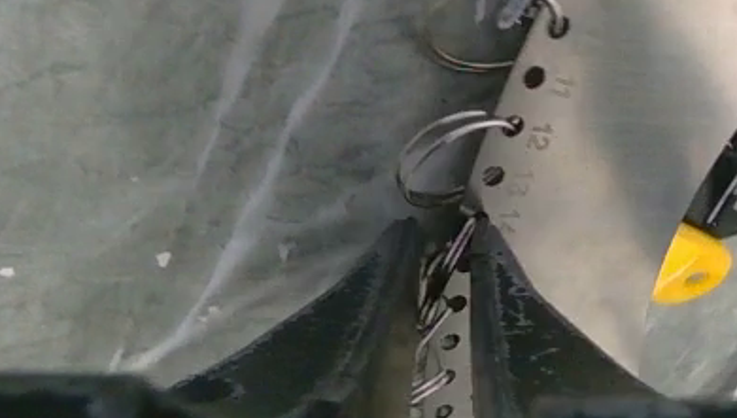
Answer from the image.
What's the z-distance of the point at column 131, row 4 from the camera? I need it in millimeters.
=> Close to 119 millimeters.
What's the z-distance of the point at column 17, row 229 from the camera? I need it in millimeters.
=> Close to 132 millimeters.
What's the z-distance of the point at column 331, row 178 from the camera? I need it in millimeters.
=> Close to 144 millimeters.
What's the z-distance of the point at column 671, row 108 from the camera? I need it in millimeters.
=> Close to 145 millimeters.
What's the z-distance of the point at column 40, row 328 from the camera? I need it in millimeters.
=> Close to 142 millimeters.
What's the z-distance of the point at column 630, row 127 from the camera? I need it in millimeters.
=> Close to 145 millimeters.
